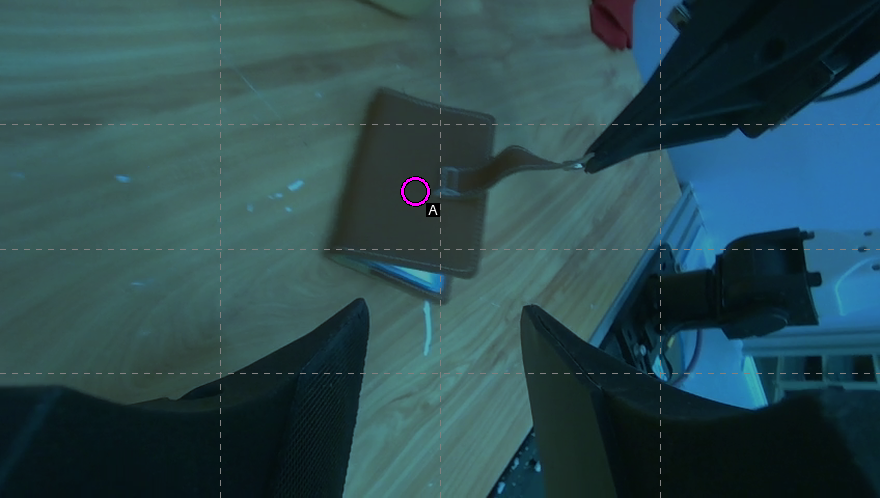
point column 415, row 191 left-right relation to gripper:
left
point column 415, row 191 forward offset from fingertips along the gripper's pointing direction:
9 centimeters
